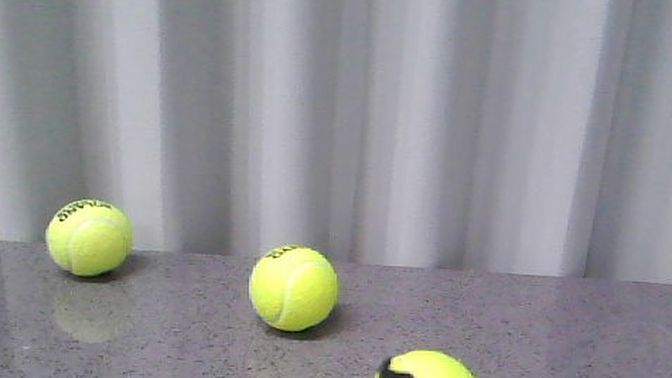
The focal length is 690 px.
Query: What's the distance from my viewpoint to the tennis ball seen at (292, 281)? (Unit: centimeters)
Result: 51.4
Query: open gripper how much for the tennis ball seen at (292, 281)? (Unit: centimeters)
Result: 6.7
